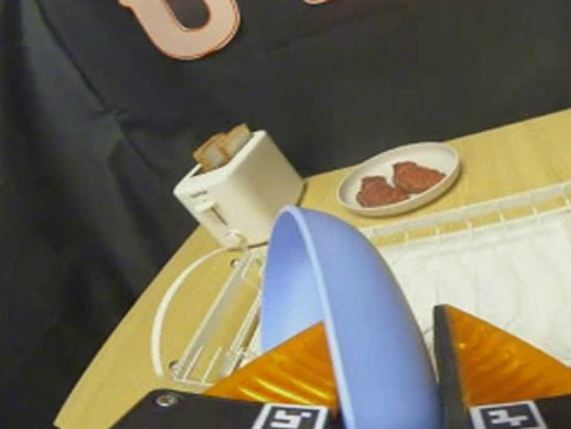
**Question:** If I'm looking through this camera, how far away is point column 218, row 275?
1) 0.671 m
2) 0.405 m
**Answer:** 1) 0.671 m

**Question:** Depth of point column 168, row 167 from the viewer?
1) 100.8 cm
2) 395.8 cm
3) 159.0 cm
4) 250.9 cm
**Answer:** 1) 100.8 cm

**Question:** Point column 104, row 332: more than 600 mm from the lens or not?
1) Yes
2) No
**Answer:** 1) Yes

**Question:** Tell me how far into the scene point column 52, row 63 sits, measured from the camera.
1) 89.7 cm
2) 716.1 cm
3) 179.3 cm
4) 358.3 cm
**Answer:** 1) 89.7 cm

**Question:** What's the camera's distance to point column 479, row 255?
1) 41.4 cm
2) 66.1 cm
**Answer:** 1) 41.4 cm

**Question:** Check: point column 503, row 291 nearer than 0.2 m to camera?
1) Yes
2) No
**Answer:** 2) No

